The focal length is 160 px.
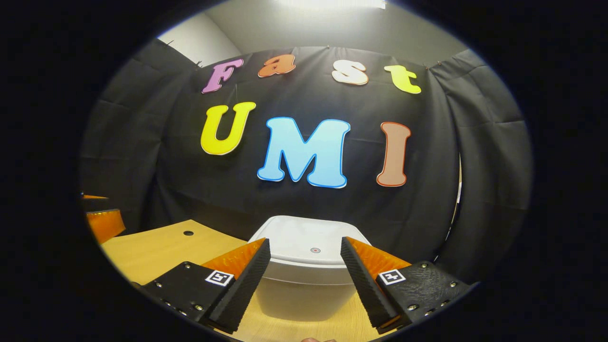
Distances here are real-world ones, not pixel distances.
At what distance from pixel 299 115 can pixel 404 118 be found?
0.463 metres

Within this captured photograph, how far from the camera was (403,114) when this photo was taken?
51.2 cm

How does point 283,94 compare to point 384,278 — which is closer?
point 384,278

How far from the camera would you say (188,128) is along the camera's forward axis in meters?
0.614

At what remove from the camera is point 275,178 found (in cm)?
56.6

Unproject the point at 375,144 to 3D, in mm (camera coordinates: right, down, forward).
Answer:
(273, -136, 528)

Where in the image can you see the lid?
[308,242]

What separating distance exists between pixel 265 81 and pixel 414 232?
1.100 metres

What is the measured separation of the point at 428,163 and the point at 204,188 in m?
1.075

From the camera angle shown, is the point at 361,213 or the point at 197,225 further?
the point at 197,225

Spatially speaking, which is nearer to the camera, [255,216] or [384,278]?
[384,278]

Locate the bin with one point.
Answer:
(306, 275)

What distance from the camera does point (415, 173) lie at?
532 mm

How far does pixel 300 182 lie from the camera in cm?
55.9

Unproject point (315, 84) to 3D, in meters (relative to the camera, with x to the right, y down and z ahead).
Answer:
(0.047, -0.468, 0.563)

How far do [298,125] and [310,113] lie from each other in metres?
0.077

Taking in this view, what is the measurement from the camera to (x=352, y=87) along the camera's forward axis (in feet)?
1.777

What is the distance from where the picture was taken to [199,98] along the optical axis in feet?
2.030

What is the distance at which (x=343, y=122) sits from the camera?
1.749 ft
